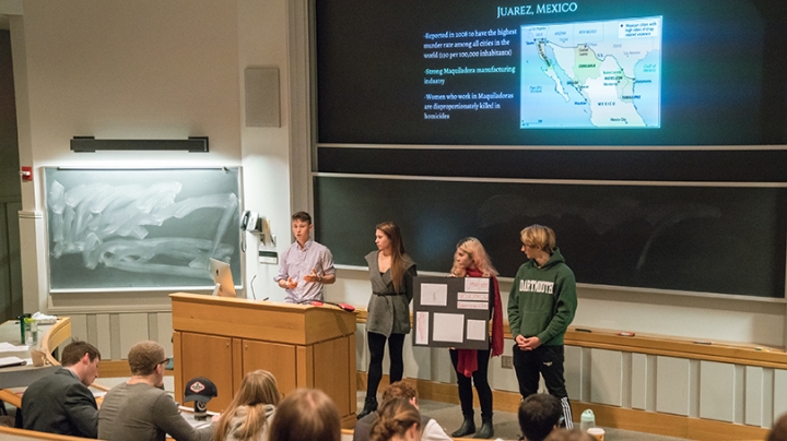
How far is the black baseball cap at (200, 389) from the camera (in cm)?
455.9
